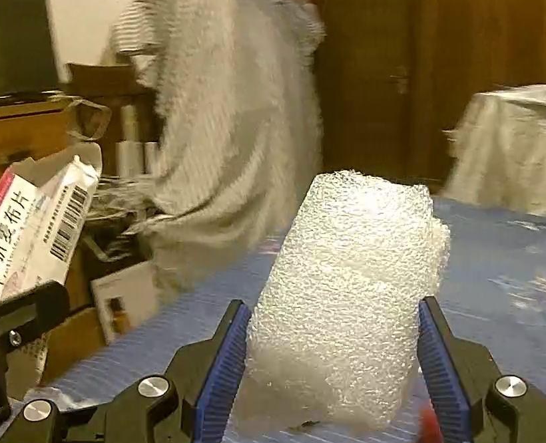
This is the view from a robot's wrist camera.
(1) Is the surface at [30, 300] more in the foreground than the surface at [500, 442]? Answer yes or no.
Solution: no
(2) Is the surface at [80, 195] more in the foreground than the surface at [74, 28]? Answer yes or no.
Solution: yes
(3) Is the surface at [213, 10] more in the foreground than the surface at [444, 0]? Answer yes or no.
Solution: yes
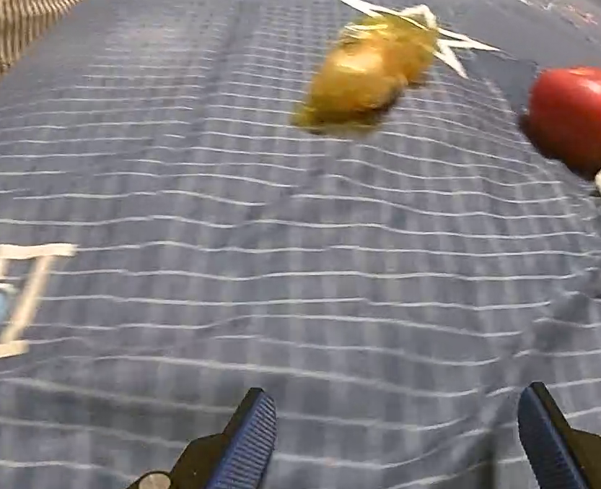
(4) Is the surface at [18, 327] more in the foreground than the surface at [55, 231]? Answer yes or no.
Solution: yes
(5) Is the surface at [432, 303] more in the foreground than the surface at [51, 48]? Answer yes or no.
Solution: yes
(6) Is the surface at [163, 152] more in the foreground than the surface at [385, 241]? Answer yes or no.
Solution: no
